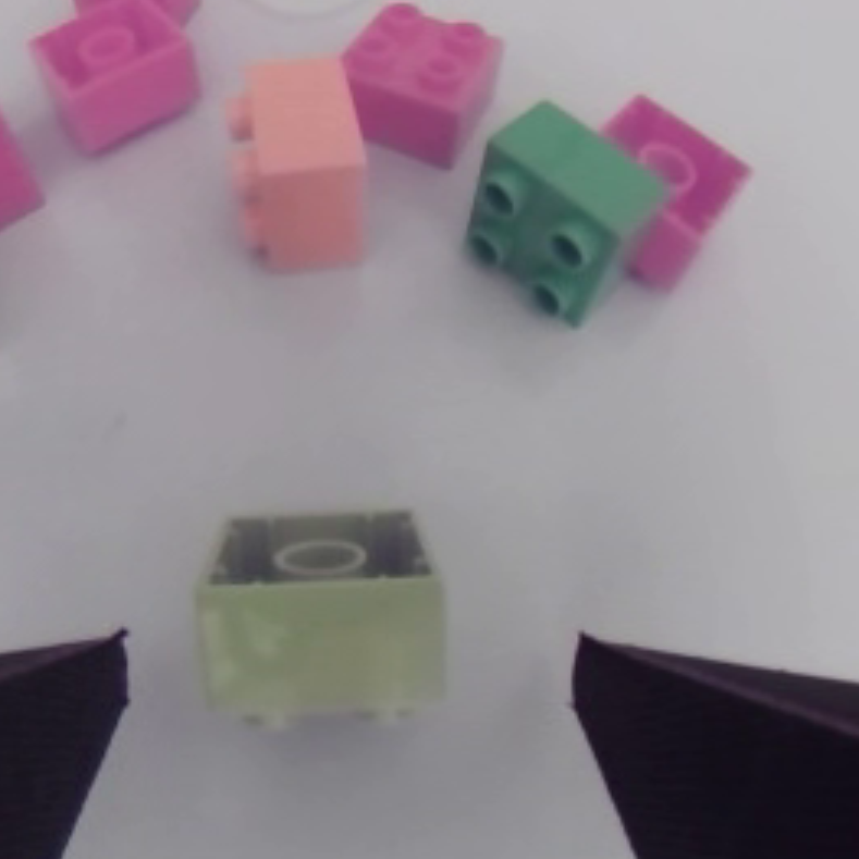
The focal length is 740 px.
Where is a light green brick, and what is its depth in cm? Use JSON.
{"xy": [318, 596], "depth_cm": 9.0}
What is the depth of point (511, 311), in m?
0.147
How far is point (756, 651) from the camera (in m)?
0.123
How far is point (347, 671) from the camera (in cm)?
9.2
